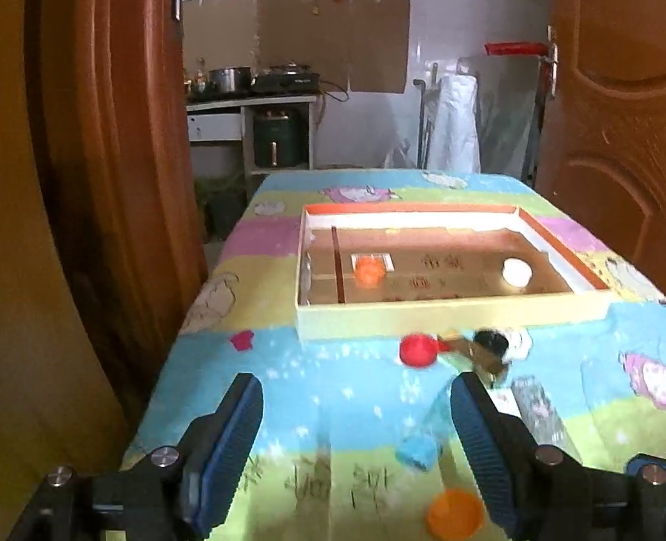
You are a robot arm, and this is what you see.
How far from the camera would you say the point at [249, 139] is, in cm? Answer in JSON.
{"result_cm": 176.6}
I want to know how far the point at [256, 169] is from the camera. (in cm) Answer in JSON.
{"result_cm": 184.9}
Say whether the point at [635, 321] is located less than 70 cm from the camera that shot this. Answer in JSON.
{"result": true}
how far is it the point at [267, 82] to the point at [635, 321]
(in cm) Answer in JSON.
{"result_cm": 169.9}
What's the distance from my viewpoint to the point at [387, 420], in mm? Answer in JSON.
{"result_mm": 229}
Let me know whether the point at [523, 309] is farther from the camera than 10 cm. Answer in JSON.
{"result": true}
